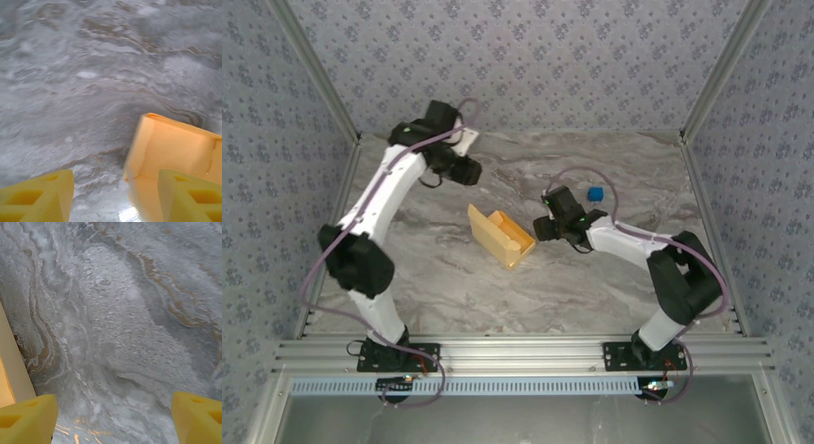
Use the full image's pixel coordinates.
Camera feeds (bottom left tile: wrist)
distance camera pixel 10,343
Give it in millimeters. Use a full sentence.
Pixel 10,343 has a depth from the camera of 150 millimeters.

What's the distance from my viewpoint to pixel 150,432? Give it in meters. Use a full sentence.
The depth of pixel 150,432 is 0.146 meters.

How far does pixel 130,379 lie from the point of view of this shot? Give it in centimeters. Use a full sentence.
The estimated depth of pixel 130,379 from the camera is 15.5 centimeters.

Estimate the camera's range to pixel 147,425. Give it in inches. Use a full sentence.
From the lens, pixel 147,425 is about 5.8 inches away.

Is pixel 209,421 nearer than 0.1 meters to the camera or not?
yes

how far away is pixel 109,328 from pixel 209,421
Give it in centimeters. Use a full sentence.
Taking depth into account, pixel 209,421 and pixel 109,328 are 11.3 centimeters apart.

